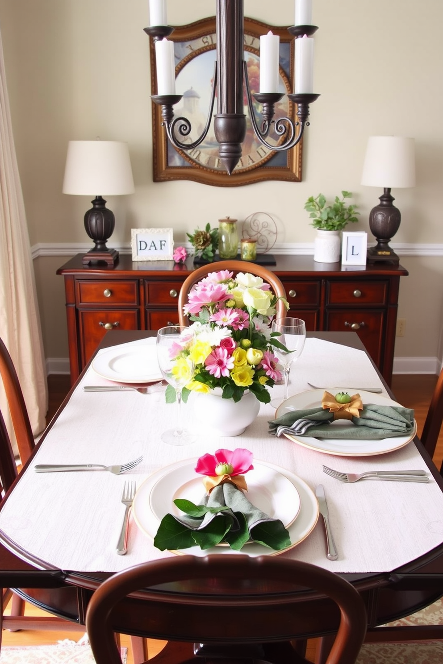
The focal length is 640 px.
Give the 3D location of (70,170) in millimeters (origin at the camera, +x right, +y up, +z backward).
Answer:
(-741, 793, -3166)

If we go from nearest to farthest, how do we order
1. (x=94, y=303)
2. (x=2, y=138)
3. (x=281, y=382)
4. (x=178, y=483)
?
(x=178, y=483) → (x=281, y=382) → (x=2, y=138) → (x=94, y=303)

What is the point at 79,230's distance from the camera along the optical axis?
143 inches

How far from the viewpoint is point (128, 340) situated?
216 cm

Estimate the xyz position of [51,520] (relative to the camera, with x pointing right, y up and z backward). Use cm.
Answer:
(-30, -33, -114)

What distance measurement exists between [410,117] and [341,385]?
226 cm

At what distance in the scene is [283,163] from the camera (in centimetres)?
351

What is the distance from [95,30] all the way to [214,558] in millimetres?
3264

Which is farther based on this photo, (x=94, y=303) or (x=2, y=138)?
(x=94, y=303)

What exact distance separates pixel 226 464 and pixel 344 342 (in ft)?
3.67

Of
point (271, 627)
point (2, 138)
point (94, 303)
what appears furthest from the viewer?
point (94, 303)

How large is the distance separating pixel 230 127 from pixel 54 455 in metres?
0.78

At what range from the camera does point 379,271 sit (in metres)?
3.18

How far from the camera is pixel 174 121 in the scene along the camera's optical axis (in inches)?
58.6

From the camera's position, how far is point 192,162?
11.5ft

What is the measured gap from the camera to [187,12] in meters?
3.34

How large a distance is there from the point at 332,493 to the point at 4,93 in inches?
91.9

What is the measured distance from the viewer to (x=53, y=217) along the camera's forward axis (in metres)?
3.62

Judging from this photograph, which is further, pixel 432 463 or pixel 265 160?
pixel 265 160

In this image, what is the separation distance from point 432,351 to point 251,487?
2.94m

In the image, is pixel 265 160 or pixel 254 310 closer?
pixel 254 310

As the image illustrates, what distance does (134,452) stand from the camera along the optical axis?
1407 millimetres

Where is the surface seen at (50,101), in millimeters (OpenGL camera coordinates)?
(-919, 1237, -3457)
